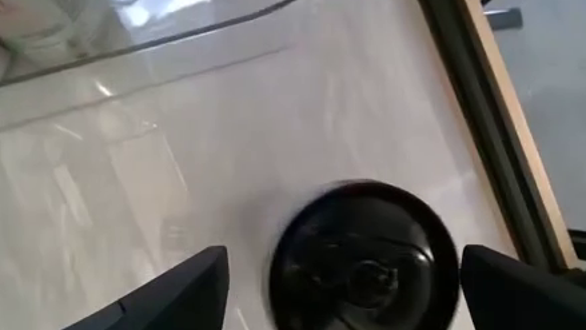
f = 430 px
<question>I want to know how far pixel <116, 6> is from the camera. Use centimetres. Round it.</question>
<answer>27 centimetres</answer>
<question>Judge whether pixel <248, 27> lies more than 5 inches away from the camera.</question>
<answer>Yes</answer>
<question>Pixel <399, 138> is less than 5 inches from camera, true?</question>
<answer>No</answer>
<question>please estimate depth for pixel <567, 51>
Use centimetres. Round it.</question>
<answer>137 centimetres</answer>
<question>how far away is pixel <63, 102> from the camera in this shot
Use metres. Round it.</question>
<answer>0.26 metres</answer>
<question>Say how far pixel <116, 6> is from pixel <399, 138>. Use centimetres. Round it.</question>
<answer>20 centimetres</answer>
